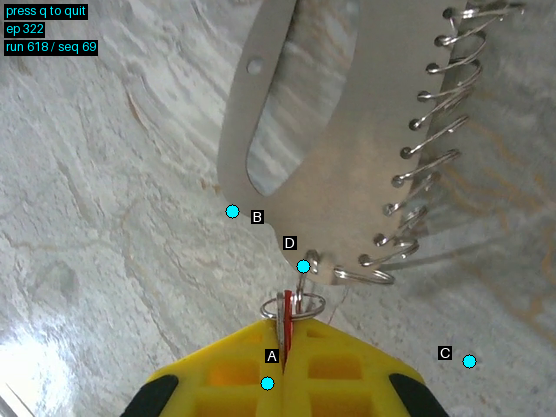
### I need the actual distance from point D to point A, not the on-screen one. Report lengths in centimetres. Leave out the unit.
7.7

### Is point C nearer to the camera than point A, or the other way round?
point A

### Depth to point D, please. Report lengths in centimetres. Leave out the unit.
13.7

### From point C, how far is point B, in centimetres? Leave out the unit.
10.7

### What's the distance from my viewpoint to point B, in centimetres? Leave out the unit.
15.2

